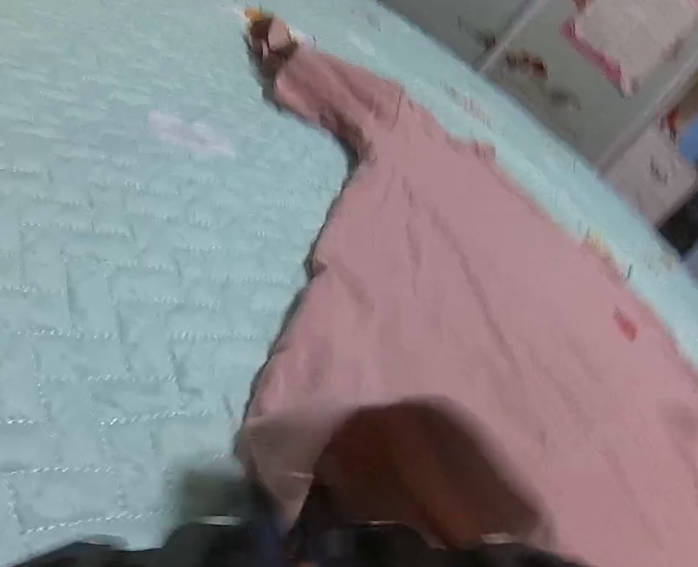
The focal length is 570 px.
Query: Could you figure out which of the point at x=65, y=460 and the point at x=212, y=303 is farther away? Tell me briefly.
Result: The point at x=212, y=303 sits farther back.
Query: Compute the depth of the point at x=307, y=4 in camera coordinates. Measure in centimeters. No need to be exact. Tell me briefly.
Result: Approximately 79 cm.
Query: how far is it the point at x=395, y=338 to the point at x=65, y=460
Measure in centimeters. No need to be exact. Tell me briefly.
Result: About 16 cm.
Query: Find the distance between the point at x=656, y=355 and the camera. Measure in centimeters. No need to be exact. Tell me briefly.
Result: The point at x=656, y=355 sits about 58 cm away.
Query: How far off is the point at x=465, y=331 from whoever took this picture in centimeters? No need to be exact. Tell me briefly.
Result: The depth is 30 cm.
